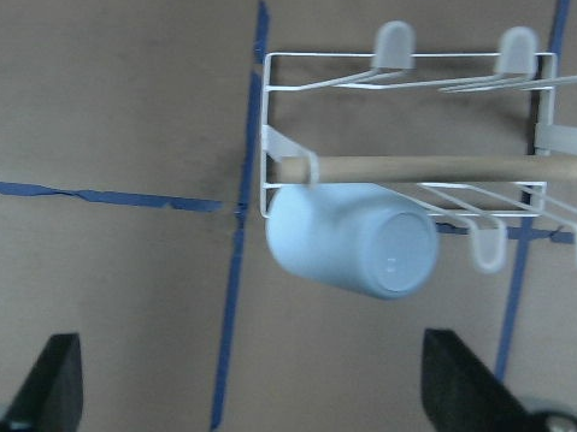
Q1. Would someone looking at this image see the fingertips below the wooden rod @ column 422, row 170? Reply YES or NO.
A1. YES

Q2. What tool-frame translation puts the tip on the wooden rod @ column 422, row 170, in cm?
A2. right: 9.4 cm, then up: 3.4 cm, then forward: 12.0 cm

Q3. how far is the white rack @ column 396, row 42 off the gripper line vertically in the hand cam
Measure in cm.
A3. up: 9.9 cm

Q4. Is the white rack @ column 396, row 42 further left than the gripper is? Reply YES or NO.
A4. NO

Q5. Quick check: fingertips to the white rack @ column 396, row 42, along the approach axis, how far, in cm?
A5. roughly 14.0 cm

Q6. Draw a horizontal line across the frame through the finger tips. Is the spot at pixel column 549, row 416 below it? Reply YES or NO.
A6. YES

